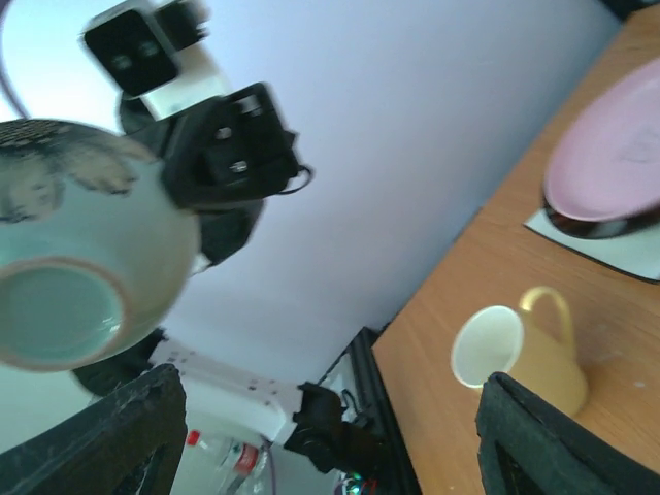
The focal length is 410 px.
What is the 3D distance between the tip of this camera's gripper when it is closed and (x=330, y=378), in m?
0.788

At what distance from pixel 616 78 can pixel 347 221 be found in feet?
1.548

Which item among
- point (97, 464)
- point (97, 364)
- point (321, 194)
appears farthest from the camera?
point (321, 194)

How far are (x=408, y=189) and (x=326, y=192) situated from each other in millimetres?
155

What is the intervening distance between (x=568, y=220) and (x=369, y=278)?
1.410 feet

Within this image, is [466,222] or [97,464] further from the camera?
[466,222]

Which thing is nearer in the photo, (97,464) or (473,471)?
(97,464)

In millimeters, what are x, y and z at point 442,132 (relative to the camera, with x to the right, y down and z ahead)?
(205, -205, 729)

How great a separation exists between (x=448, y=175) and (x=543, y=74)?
0.779 ft

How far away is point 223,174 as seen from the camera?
0.789 ft

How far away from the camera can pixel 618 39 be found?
2.059ft

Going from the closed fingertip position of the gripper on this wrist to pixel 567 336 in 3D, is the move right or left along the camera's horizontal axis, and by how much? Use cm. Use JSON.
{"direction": "right", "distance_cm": 24.6}

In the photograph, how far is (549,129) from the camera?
659 millimetres

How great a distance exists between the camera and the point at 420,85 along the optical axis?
0.699 m

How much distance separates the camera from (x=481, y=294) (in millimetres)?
579

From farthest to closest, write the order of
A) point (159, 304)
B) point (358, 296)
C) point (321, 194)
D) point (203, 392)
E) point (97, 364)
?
point (358, 296)
point (321, 194)
point (203, 392)
point (97, 364)
point (159, 304)

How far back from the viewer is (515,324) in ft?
1.188

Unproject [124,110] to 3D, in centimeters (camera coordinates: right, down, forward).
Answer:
(-16.3, -10.7, 31.8)

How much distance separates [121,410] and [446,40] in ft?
2.465

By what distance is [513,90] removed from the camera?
0.712 metres

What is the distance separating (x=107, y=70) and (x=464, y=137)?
2.081 feet

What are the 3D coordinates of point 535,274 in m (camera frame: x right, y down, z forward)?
(0.261, 0.037, 0.507)

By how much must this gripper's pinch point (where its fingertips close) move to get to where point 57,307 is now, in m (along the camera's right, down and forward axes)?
(-0.103, -0.009, 0.053)

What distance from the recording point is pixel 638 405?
0.326 m

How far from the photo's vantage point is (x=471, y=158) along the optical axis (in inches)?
29.45

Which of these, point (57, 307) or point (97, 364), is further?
point (97, 364)

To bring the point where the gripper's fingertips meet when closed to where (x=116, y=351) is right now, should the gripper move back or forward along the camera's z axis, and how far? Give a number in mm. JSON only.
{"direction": "forward", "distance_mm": 73}
